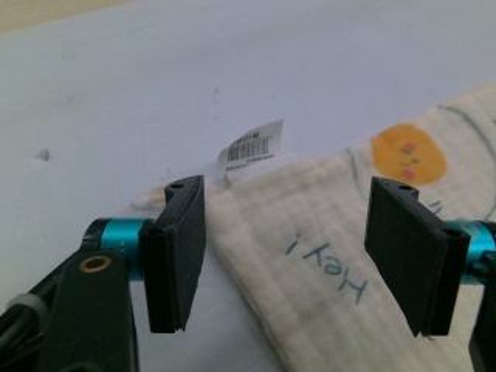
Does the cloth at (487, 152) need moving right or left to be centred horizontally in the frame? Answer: left
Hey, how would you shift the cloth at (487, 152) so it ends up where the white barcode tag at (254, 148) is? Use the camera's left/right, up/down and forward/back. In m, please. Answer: 0.112 m to the left, then 0.001 m up, then 0.009 m back
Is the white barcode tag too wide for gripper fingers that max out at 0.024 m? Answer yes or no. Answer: no
